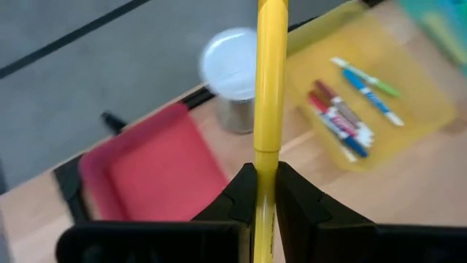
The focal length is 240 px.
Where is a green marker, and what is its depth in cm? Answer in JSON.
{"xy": [372, 80], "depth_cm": 44.5}
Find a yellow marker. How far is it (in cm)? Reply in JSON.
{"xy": [273, 13], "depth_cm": 8.8}
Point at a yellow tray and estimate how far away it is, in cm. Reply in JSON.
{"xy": [359, 42], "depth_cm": 44.9}
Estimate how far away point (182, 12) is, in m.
1.48
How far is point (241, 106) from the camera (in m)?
0.41
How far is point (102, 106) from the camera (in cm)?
131.8
